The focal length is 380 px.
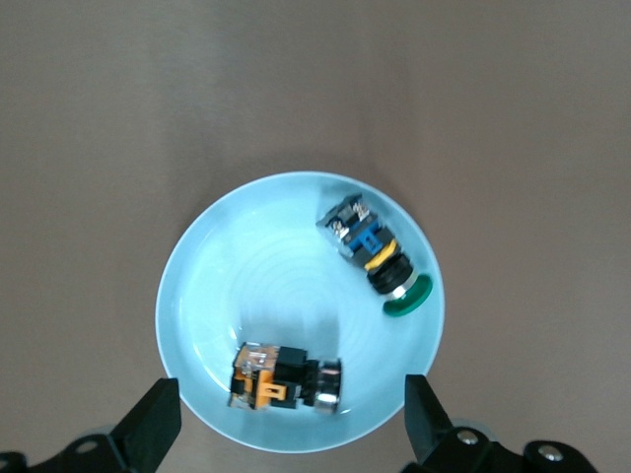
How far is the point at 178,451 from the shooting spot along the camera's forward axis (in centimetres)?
26.1

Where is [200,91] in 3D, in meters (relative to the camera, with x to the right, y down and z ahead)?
(-0.073, -0.093, 0.237)

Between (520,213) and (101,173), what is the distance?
285 millimetres

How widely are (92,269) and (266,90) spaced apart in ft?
0.519

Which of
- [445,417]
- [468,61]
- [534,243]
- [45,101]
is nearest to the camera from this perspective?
[445,417]

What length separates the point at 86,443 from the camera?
4.06 inches

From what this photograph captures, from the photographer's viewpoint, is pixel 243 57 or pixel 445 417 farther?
pixel 243 57

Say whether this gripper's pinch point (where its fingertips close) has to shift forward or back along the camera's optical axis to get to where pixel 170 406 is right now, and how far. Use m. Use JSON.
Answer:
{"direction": "back", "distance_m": 0.023}

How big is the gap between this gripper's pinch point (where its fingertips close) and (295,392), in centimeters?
6.9

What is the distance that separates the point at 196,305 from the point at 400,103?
190mm

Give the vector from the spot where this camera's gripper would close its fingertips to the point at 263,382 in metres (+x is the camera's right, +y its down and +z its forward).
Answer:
(-0.022, 0.021, 0.060)

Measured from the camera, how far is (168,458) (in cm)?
26.0

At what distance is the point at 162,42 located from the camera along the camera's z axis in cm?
23.0

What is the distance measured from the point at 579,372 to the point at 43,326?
0.388 meters

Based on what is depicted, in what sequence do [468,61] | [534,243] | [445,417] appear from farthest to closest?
[534,243], [468,61], [445,417]

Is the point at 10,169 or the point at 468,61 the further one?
the point at 468,61

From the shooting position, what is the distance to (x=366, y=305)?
26.7 cm

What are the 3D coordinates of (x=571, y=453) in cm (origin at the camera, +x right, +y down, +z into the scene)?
(6.2, 5.2, 9.3)

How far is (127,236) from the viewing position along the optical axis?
9.44 inches

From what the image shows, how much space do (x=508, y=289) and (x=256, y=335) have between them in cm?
18.7

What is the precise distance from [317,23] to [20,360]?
0.285 m

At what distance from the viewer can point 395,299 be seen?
24.6 centimetres

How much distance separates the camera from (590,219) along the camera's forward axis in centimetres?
28.7

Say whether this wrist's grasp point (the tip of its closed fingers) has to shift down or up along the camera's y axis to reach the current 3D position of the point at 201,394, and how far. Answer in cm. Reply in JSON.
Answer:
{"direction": "down", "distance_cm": 3.8}

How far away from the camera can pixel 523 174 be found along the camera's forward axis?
0.901ft

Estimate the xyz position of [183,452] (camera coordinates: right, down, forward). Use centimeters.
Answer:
(-9.3, 14.6, 26.1)

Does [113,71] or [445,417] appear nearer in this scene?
[445,417]
